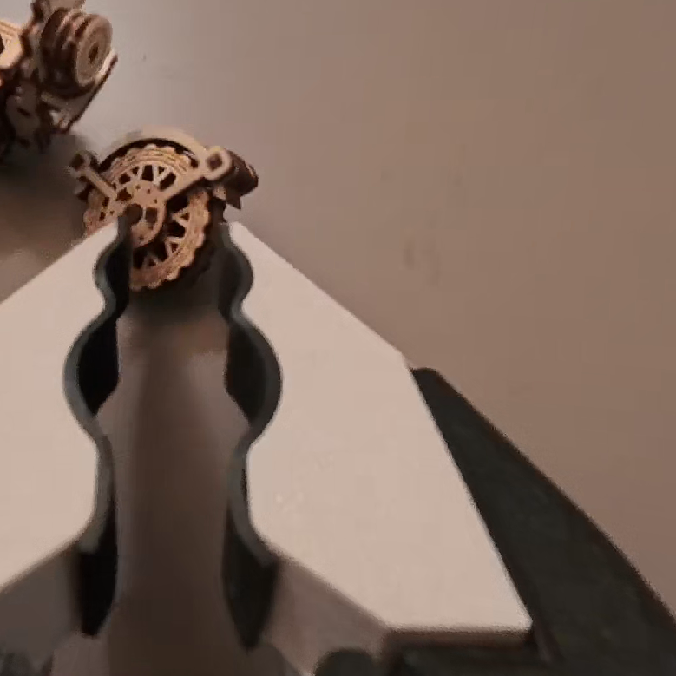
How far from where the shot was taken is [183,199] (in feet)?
0.489

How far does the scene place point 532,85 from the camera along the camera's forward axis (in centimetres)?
19.3

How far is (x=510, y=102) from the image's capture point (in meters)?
0.191

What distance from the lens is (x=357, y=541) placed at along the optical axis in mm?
75

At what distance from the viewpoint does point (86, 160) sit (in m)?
0.149

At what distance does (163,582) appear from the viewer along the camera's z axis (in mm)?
145
